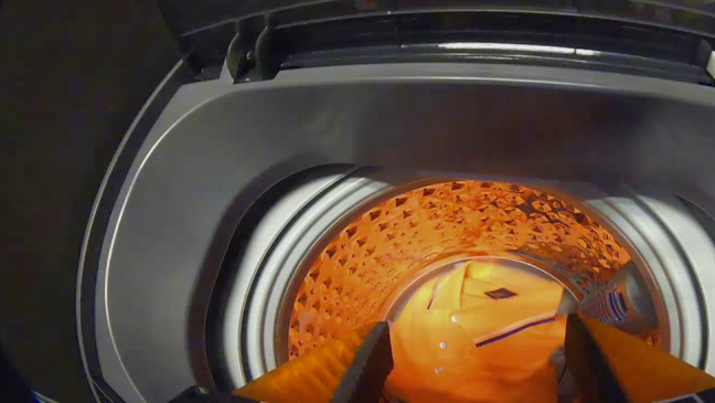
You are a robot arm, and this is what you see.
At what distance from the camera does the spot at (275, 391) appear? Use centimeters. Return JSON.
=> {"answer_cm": 9.9}
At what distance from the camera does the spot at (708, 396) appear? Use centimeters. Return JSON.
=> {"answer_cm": 4.3}
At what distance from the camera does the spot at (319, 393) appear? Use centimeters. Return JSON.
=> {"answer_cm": 9.9}
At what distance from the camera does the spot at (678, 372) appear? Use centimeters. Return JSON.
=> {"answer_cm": 6.5}
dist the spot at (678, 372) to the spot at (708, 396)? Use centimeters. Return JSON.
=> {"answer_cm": 2.5}
